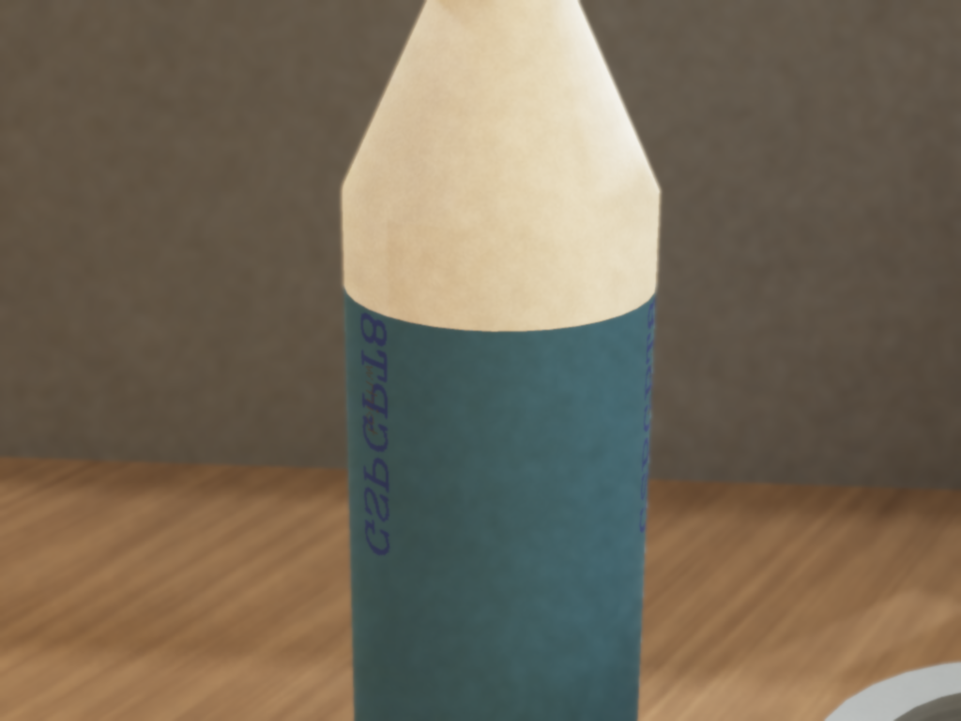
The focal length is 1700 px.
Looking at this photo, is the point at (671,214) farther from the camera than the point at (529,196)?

Yes

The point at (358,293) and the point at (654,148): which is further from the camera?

The point at (654,148)

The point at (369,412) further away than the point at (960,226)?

No

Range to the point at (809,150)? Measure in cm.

Approximately 48.2 cm

